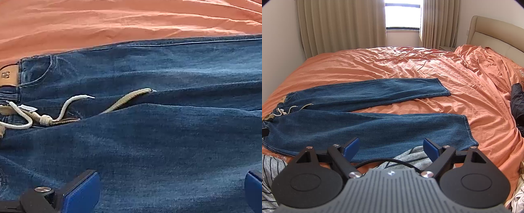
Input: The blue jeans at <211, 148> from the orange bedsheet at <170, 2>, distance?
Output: 49.9 centimeters
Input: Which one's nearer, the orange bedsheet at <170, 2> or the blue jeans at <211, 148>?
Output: the blue jeans
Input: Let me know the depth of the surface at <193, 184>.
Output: 34.3 centimeters
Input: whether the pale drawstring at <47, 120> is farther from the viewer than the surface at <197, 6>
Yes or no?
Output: no
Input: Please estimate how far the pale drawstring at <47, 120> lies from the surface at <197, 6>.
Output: 49.0 centimeters
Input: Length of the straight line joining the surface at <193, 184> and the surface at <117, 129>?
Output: 12.0 centimeters
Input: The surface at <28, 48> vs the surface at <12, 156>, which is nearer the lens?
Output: the surface at <12, 156>
